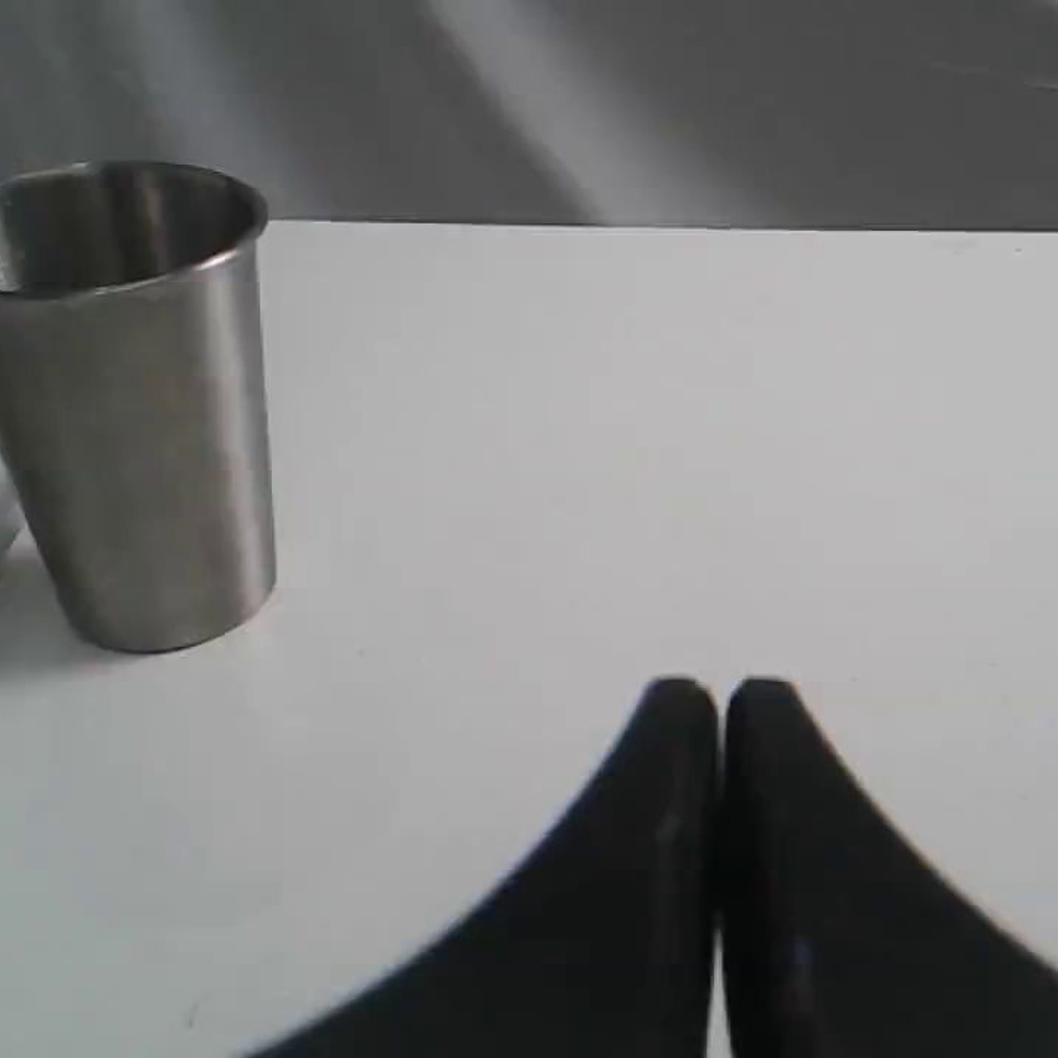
> how far away is the cup @ [112, 410] from the camera in this shot
Tell me briefly.
Looks like 13.5 inches.
> Find the true width of the cup @ [112, 410]. Tell me briefly.
The cup @ [112, 410]: about 3.0 inches.
> So how long's the cup @ [112, 410]? Tell me briefly.
Best guess, 5.5 inches.
